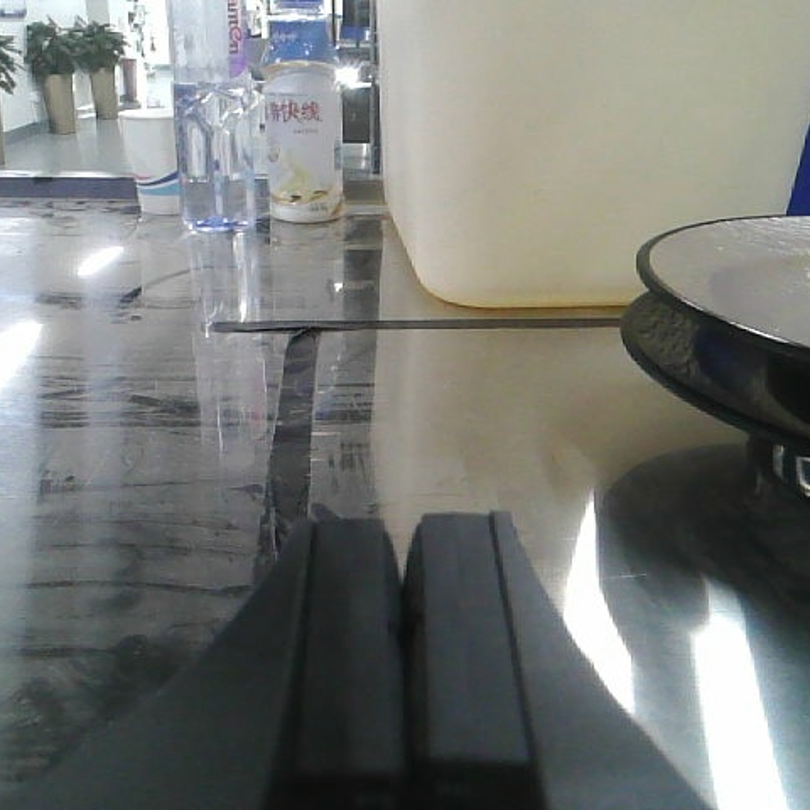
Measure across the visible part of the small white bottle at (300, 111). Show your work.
True span: about 6.1 cm
Edge pixels: (263, 112), (339, 110)
Span in pixels = sqrt((339 - 263)^2 + (112 - 110)^2) = 76 px
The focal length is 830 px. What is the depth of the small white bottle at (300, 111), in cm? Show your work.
Distance = focal length * true span / span in pixels = 830 * 6.1 / 76 = 66.6 cm
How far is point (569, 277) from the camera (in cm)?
48.0
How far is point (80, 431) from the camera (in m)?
0.342
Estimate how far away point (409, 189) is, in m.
0.519
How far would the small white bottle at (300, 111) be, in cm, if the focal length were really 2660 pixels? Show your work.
Distance = focal length * true span / span in pixels = 2660 * 6.1 / 76 = 213.5 cm
